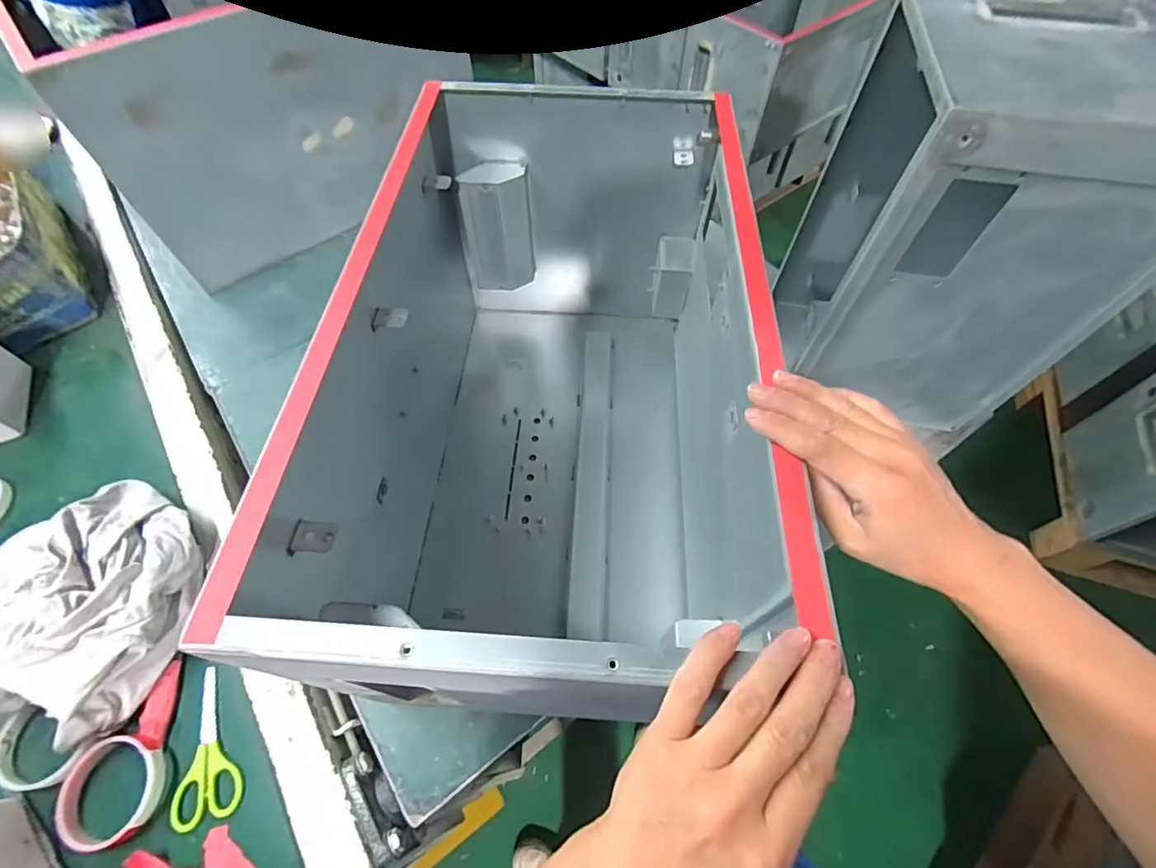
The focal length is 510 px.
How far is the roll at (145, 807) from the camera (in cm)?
44.9
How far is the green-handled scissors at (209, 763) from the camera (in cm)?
47.3
